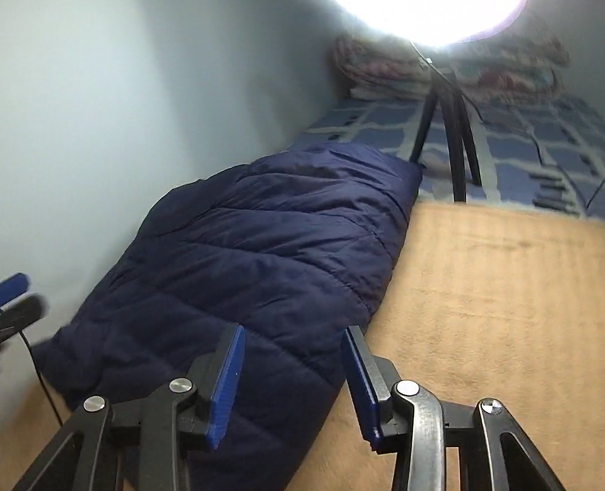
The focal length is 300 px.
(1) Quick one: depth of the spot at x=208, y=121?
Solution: Maybe 62.2 cm.
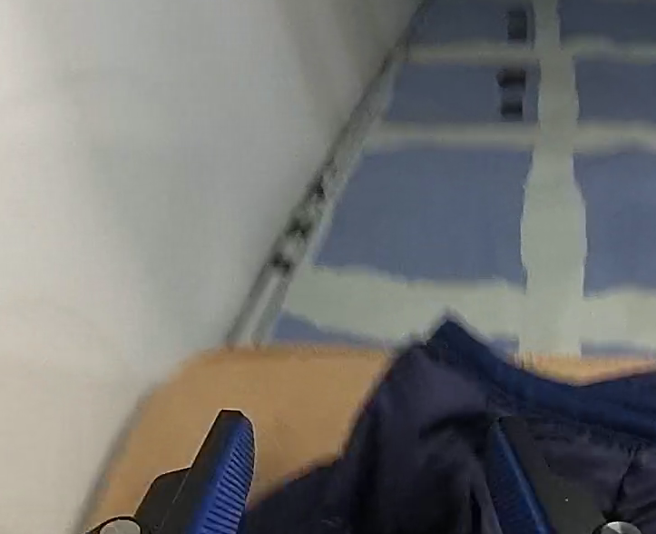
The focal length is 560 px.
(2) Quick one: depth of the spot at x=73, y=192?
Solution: Maybe 19.4 cm.
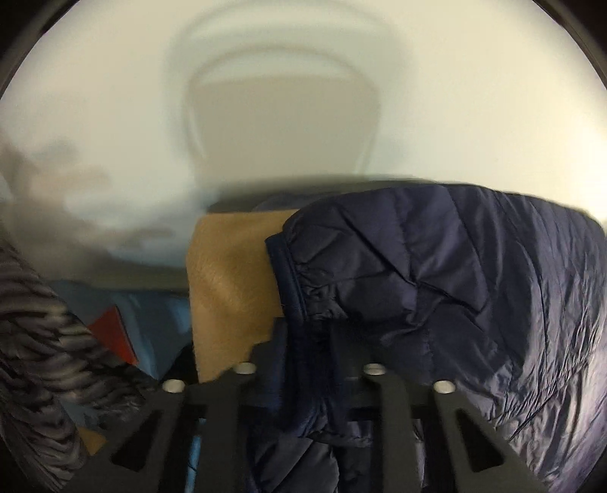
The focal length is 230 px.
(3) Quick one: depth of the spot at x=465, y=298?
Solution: Maybe 13.5 cm.
